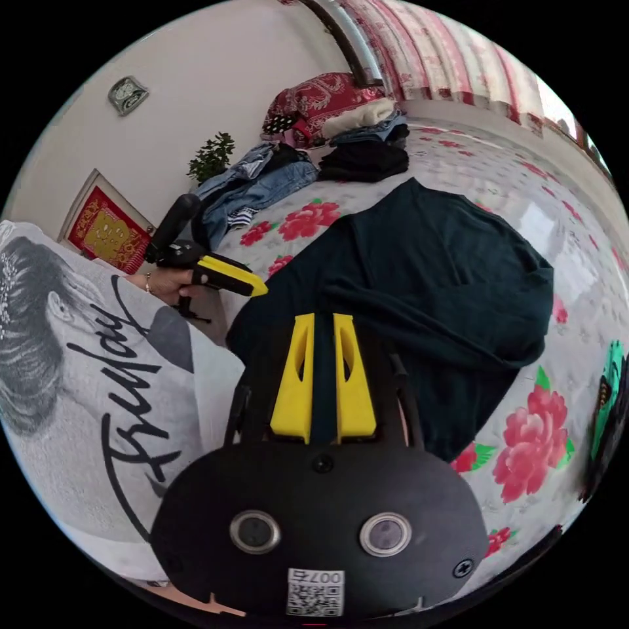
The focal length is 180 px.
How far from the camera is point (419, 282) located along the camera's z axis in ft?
0.97

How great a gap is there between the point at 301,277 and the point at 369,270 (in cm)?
14.6

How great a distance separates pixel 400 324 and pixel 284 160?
85.2cm

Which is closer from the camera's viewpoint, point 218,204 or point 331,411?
point 331,411

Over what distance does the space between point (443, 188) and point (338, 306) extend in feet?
1.75

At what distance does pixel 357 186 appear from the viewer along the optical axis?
531 mm

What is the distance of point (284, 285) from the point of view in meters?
0.40

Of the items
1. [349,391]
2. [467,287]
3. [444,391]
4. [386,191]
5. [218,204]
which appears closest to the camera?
[349,391]

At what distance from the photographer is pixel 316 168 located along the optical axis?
66.2 centimetres

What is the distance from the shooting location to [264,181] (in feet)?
2.13

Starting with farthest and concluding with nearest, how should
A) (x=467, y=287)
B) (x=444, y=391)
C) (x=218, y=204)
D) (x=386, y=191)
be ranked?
(x=218, y=204)
(x=386, y=191)
(x=467, y=287)
(x=444, y=391)

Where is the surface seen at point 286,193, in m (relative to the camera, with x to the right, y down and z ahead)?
(-0.123, -0.533, 0.659)

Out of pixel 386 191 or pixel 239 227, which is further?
pixel 239 227

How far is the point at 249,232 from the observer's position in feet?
2.02

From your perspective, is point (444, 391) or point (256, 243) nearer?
point (444, 391)

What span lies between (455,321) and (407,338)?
0.09 meters

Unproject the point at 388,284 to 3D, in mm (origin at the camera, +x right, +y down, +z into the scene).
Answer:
(132, -67, 314)

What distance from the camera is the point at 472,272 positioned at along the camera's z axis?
0.27 metres

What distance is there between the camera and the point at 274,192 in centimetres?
66.5

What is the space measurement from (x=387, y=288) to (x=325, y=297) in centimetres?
11.7

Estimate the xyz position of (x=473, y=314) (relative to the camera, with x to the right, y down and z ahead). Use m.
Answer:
(0.263, -0.010, 0.239)

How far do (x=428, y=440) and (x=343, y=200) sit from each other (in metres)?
0.64

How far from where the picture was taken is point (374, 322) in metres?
0.30
